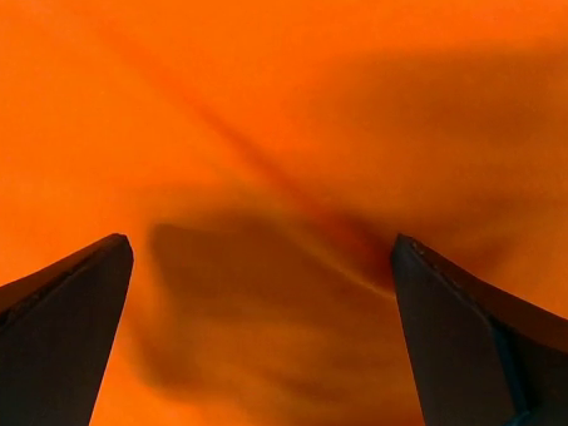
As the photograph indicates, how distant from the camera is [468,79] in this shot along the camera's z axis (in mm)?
127

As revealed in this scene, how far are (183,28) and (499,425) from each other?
4.73 inches

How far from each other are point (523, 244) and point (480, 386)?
0.207ft

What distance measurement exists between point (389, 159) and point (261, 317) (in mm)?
64

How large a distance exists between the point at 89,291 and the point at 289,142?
0.066 metres

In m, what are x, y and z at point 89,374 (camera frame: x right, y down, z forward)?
(-0.047, 0.039, 0.119)

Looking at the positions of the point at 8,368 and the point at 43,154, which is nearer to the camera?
the point at 8,368

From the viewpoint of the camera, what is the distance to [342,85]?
0.133 meters

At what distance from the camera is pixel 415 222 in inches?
5.55

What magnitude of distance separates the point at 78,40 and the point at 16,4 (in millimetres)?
22

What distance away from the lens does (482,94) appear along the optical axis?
0.128 meters

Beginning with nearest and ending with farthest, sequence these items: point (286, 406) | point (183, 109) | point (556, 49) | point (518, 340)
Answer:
1. point (518, 340)
2. point (556, 49)
3. point (183, 109)
4. point (286, 406)

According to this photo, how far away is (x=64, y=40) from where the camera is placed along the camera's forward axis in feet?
0.466

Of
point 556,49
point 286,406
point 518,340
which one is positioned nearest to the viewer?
point 518,340

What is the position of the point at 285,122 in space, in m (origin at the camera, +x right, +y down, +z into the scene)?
(0.000, -0.026, 0.139)

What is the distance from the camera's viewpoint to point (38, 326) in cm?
9.4

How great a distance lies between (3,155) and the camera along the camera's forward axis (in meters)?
0.157

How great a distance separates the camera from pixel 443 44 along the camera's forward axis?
0.412ft

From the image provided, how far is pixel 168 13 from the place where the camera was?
135mm

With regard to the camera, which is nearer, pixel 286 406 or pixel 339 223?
pixel 339 223

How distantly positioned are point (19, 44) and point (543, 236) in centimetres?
16.3

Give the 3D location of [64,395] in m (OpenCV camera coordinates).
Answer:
(-0.047, 0.039, 0.106)

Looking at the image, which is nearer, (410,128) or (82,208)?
(410,128)
